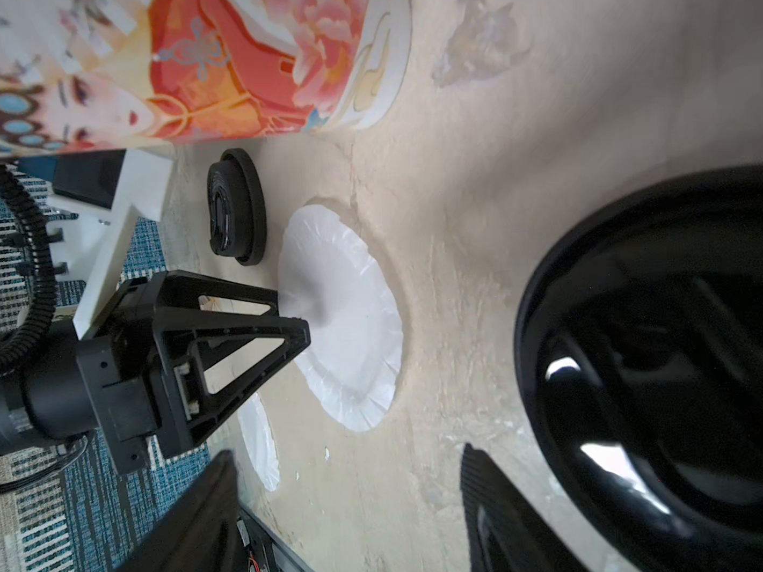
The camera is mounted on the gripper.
For the black lid, what's the left/right correction for the gripper? Measure in meters.
0.062 metres right.

